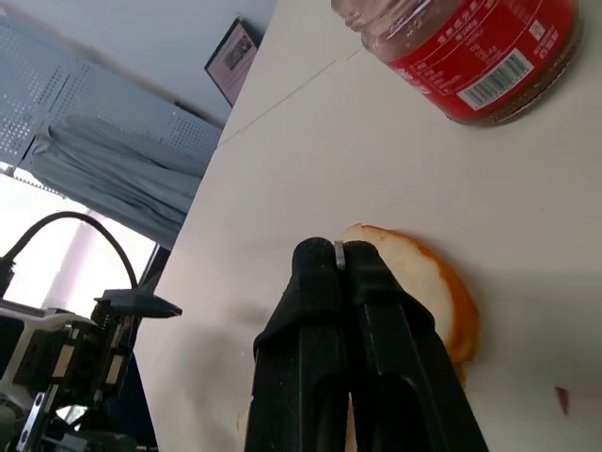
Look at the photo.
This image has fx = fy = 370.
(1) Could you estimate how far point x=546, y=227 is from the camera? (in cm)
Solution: 13 centimetres.
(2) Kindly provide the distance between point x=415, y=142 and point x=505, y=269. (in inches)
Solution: 4 inches.
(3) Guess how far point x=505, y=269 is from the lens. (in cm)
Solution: 14 centimetres.
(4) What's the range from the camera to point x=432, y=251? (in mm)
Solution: 160 millimetres.
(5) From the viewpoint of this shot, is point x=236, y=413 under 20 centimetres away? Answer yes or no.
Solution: No.
